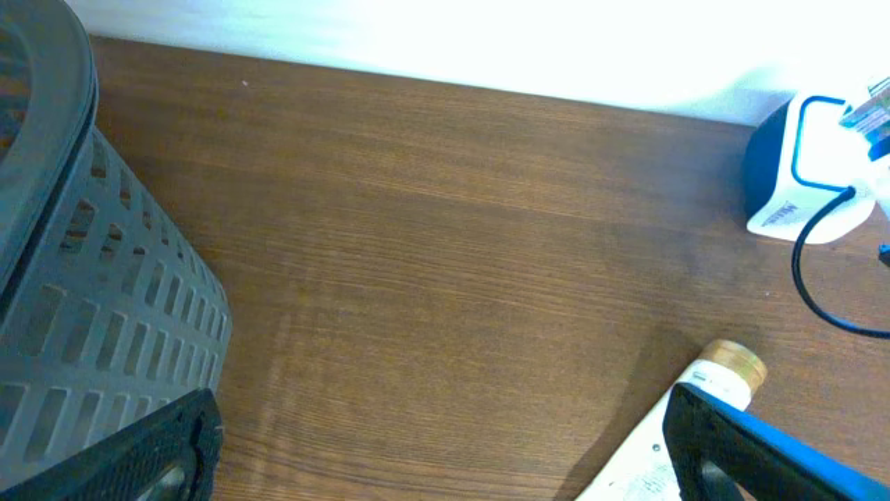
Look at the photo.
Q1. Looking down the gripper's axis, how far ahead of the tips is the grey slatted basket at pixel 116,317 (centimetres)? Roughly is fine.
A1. 11 centimetres

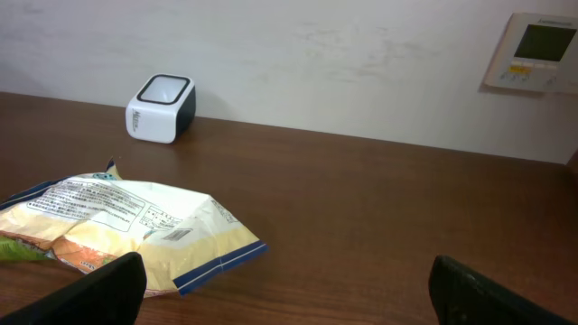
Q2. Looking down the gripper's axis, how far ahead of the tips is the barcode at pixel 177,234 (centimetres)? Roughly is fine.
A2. 13 centimetres

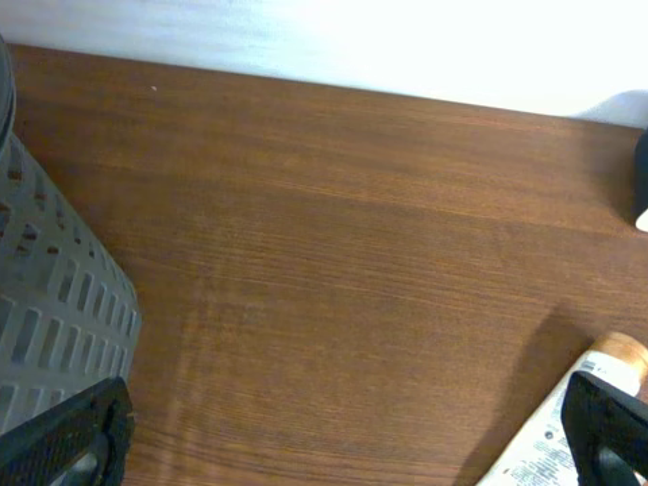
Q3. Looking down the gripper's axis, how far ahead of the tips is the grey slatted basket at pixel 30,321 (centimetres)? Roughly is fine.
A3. 11 centimetres

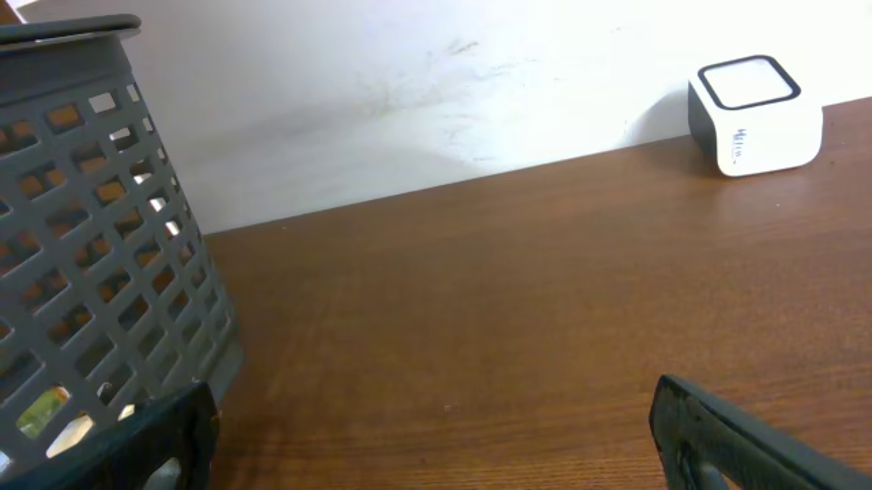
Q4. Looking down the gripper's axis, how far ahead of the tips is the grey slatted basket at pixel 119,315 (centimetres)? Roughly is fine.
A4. 15 centimetres

